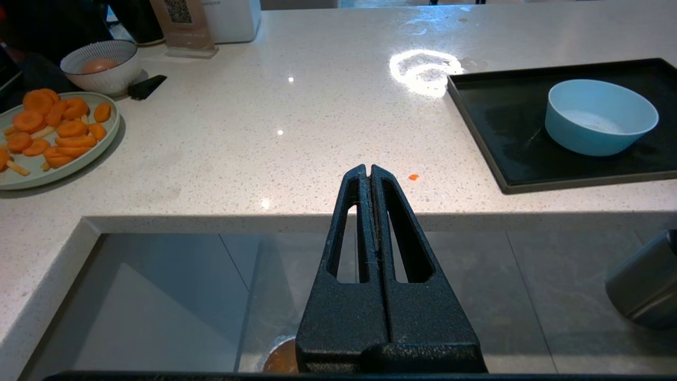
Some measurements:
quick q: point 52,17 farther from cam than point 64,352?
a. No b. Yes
b.
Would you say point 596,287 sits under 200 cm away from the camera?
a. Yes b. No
a.
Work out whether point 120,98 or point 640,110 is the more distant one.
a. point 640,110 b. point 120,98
b.
